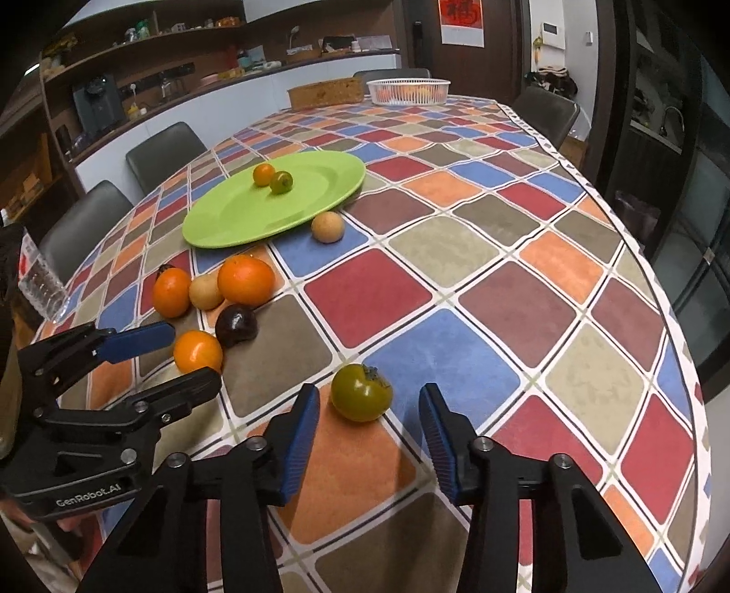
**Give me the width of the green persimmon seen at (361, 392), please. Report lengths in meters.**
0.029

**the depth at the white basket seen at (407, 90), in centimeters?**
58.5

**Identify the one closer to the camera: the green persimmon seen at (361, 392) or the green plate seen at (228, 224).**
green persimmon

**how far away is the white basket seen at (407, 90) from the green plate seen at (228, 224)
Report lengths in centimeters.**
65.6

